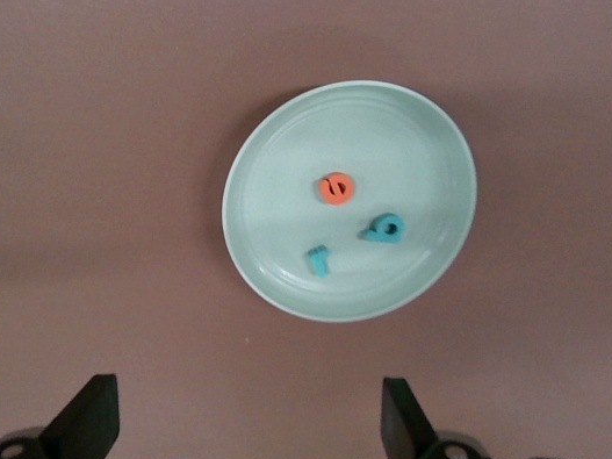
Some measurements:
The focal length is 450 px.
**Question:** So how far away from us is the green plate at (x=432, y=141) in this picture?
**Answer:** About 13.7 inches.

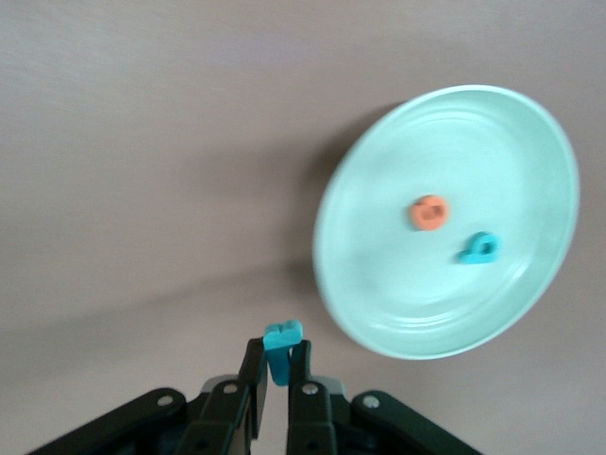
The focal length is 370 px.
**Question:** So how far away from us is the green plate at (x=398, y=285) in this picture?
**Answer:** About 11.0 inches.

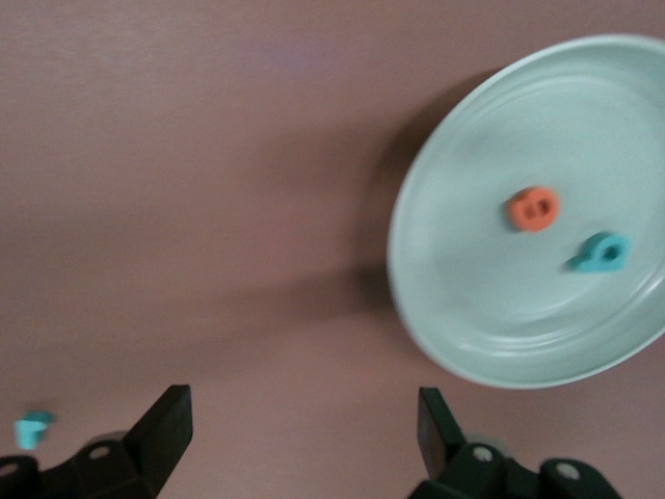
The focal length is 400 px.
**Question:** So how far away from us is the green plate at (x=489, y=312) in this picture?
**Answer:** About 10.0 inches.

